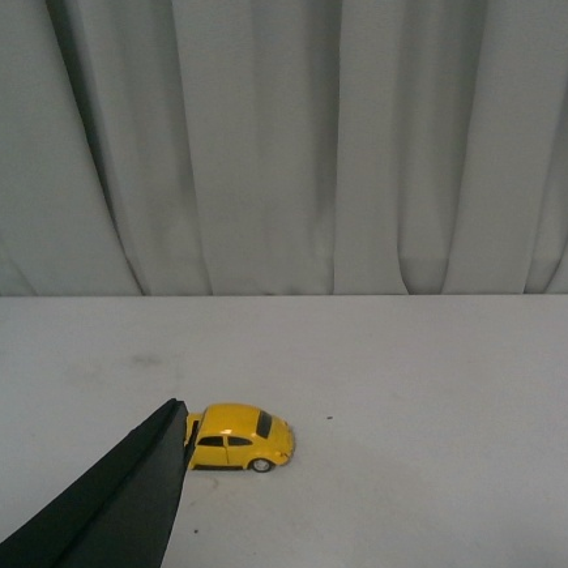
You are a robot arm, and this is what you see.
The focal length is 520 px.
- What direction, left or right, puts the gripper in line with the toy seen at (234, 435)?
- Left, judging by the image.
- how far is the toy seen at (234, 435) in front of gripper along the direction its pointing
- Approximately 0.188 m.
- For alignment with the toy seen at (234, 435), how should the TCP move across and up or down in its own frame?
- The gripper should go 0.079 m to the left and 0.205 m down.
